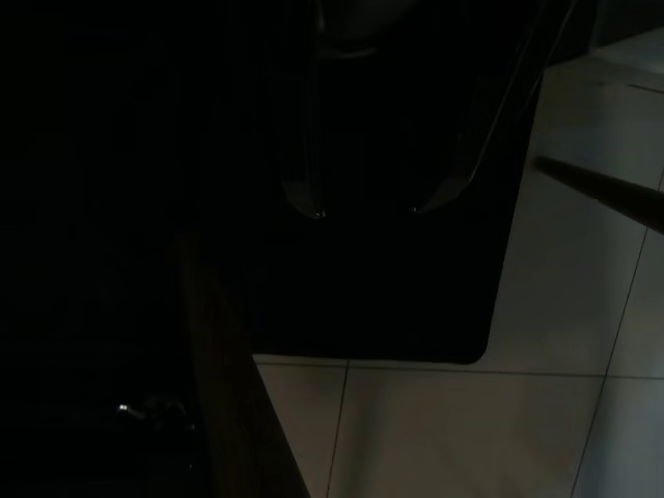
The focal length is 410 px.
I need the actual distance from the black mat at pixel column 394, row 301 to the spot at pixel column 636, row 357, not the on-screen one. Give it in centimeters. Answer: About 58.5 cm
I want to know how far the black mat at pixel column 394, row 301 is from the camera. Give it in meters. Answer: About 0.783 m
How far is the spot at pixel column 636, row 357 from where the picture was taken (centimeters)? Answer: About 90.4 cm
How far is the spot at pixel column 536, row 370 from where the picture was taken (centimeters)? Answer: About 87.2 cm
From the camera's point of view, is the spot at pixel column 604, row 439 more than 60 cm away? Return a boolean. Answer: True
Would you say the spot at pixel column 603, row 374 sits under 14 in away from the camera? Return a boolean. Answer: False
